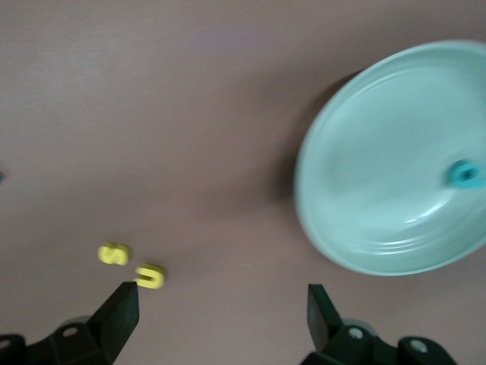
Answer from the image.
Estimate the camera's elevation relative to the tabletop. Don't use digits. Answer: twenty-four centimetres
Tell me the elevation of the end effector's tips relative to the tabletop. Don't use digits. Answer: twelve centimetres
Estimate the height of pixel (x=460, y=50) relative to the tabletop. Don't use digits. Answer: two centimetres
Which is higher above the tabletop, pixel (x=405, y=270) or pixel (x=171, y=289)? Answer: pixel (x=405, y=270)
